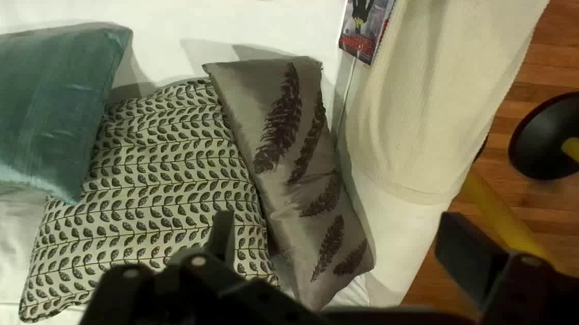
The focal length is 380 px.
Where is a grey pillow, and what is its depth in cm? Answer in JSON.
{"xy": [267, 88], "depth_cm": 70.0}
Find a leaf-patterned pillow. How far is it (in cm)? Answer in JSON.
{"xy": [169, 177], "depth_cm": 64.9}
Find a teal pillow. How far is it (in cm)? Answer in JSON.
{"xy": [21, 85], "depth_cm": 59.7}
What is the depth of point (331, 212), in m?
0.733
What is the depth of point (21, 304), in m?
0.604
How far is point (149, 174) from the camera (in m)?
0.647
